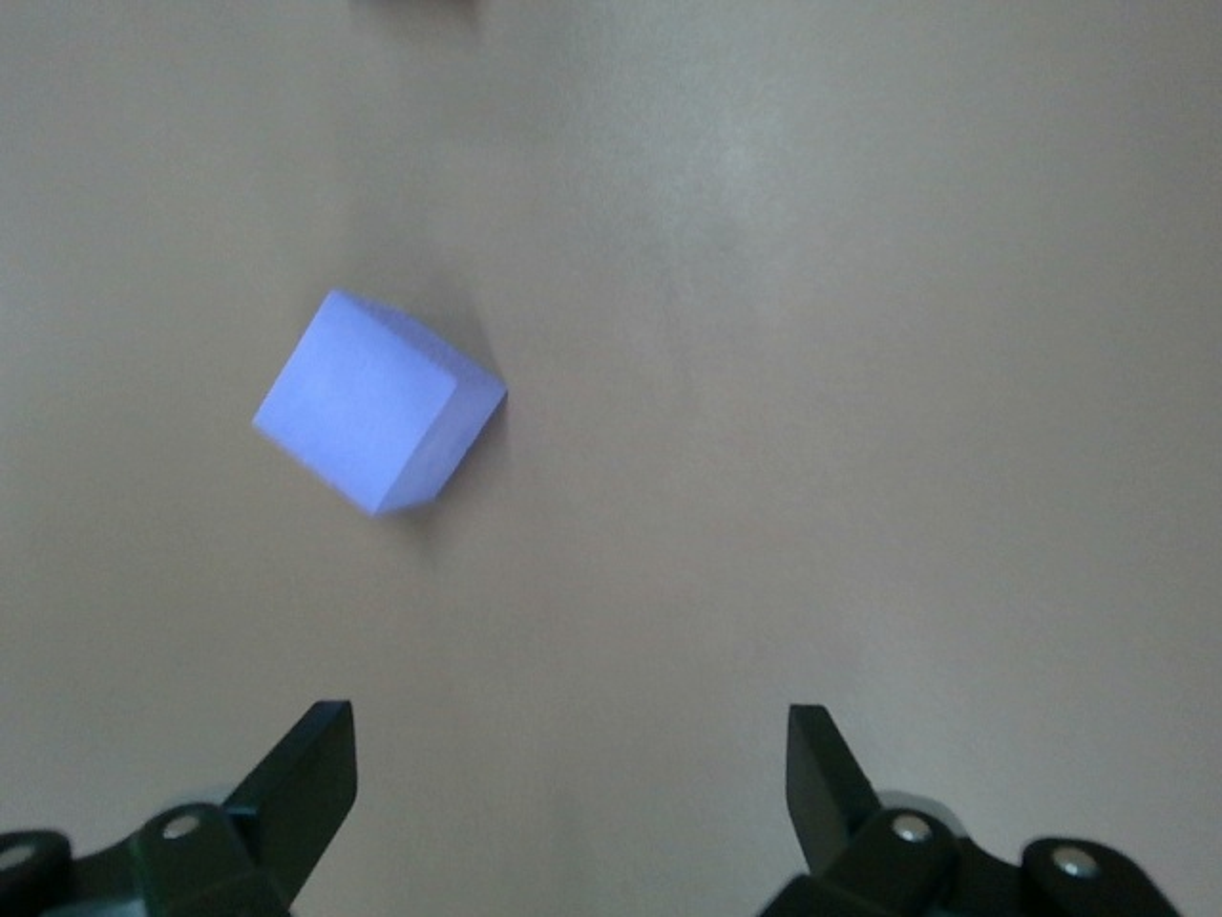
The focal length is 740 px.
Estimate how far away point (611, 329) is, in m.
0.315
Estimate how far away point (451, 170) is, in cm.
32.1
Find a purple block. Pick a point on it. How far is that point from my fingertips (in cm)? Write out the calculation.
Where the fingertips would meet: at (570, 746), depth ≈ 16.4 cm
Purple block: at (377, 400), depth ≈ 26.9 cm
Forward = object depth − fingertip depth = 26.9 − 16.4 = 10.5 cm
Right of the fingertips ≈ -7.7 cm
Down from the fingertips ≈ -8.6 cm
Straight-line distance = √(forward² + right² + down²) = √(10.5² + (-7.7)² + (-8.6)²) = 15.6 cm
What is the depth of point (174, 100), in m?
0.338
